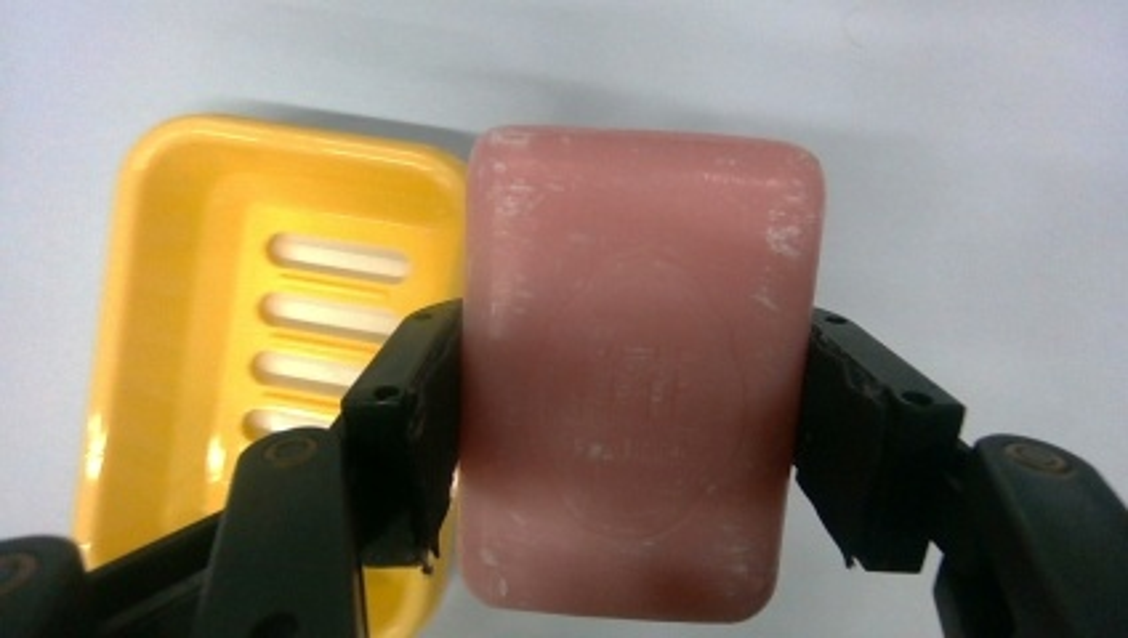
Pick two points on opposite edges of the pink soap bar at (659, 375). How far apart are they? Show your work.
True size ≈ 4.5 cm
Opposite edges: (465, 365), (800, 383)
Apparent size = sqrt((800 - 465)^2 + (383 - 365)^2) = 335 px
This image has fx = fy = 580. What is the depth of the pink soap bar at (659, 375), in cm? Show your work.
Distance = focal length * true size / apparent size = 580 * 4.5 / 335 = 7.8 cm
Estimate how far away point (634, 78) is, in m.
0.17
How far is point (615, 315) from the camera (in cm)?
7.3
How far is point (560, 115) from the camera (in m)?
0.17
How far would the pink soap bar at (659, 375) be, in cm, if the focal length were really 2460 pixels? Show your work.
Distance = focal length * true size / apparent size = 2460 * 4.5 / 335 = 33.0 cm
